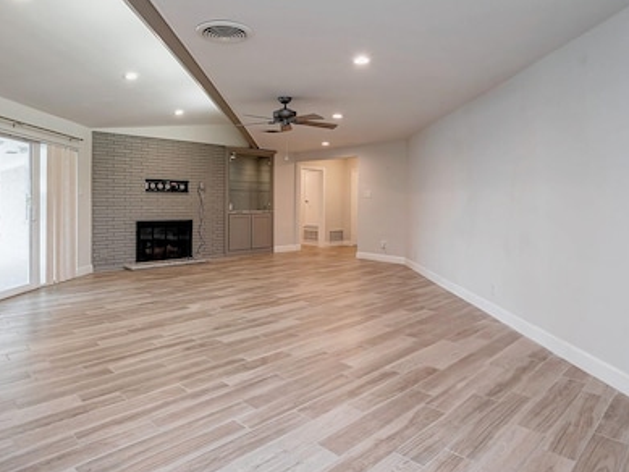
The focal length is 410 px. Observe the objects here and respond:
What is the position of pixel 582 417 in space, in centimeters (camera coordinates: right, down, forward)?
(149, 100, 254)

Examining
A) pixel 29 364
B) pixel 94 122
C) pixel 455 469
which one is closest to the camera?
pixel 455 469

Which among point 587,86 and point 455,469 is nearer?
point 455,469

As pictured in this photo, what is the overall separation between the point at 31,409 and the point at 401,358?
2.50 metres

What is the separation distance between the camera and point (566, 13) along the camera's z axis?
8.86 ft

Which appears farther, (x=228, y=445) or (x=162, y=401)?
(x=162, y=401)

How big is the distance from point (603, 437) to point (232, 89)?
4.03m

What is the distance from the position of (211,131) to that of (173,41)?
5469 millimetres

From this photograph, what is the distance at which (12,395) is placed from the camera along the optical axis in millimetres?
2512

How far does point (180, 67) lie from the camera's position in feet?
12.6

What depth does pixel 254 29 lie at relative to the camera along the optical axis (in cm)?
275

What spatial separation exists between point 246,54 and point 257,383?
2.52 metres

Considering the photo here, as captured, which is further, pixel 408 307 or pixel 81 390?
pixel 408 307

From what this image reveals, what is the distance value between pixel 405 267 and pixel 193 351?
206 inches

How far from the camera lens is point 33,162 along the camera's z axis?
17.4ft

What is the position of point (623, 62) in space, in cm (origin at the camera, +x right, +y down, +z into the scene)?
(199, -114, 274)

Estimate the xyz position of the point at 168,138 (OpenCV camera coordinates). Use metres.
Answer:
(-2.86, -1.93, 7.64)

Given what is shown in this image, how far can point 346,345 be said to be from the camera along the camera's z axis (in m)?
3.58

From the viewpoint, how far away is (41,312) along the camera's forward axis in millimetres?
4300

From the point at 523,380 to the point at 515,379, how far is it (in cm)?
5

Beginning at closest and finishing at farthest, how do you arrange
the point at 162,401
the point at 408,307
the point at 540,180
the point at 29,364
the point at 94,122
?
the point at 162,401, the point at 29,364, the point at 540,180, the point at 408,307, the point at 94,122

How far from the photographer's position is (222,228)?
343 inches

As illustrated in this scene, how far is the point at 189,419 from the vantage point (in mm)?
2333
